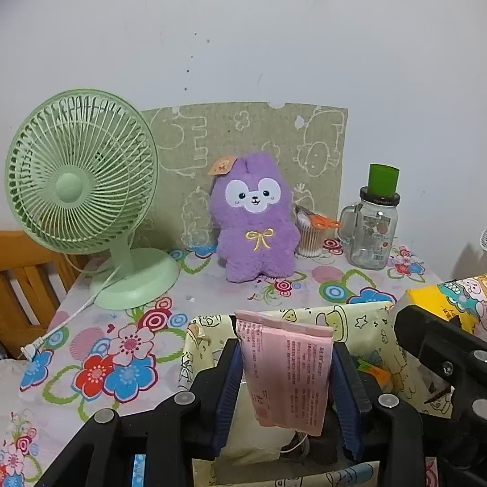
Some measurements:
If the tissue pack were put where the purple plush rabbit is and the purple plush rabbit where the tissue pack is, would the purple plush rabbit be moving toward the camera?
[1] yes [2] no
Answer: 1
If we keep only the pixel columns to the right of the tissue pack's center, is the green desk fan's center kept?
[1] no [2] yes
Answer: 1
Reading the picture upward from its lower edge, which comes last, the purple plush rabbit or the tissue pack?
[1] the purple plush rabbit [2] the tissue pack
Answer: 1
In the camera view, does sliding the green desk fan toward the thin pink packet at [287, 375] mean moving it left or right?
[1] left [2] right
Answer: 2
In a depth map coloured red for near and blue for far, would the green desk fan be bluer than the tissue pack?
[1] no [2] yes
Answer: 2
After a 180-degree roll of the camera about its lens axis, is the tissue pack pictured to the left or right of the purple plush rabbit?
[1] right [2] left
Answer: 2
